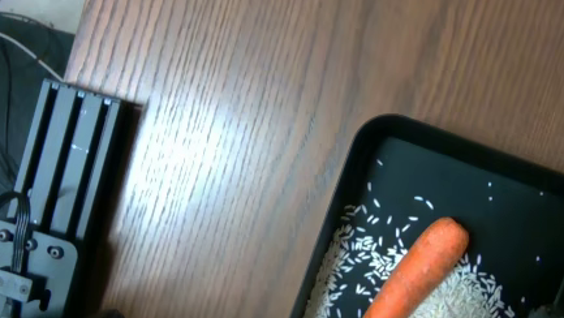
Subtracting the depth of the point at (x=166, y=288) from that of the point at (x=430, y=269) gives -57 mm.
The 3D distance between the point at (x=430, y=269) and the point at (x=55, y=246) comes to 257 mm.
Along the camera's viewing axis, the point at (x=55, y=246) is 307 mm out.
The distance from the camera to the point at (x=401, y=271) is 276 mm.
